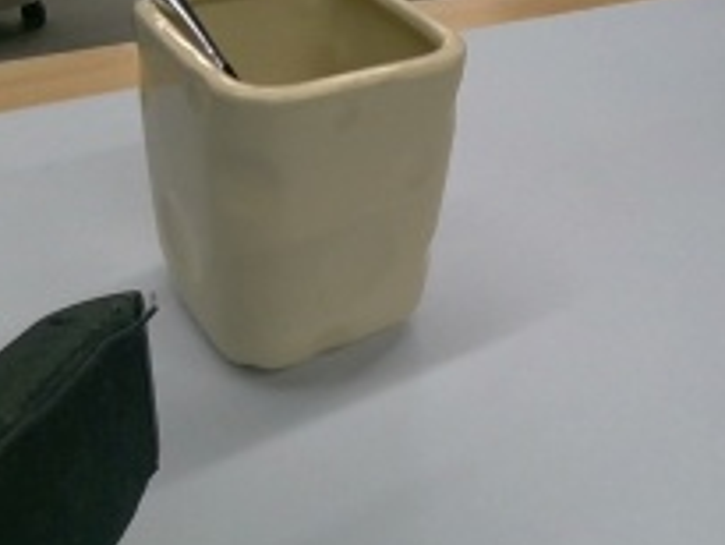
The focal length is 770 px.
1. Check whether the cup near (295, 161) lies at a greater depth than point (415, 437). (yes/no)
no
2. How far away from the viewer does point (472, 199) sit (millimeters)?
That's 356 mm.
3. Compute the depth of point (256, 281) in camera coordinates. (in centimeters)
Roughly 23.1 cm.
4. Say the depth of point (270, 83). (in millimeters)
Approximately 277 mm.
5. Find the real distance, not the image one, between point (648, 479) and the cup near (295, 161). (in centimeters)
About 15.2 cm.
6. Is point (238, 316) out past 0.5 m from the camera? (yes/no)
no
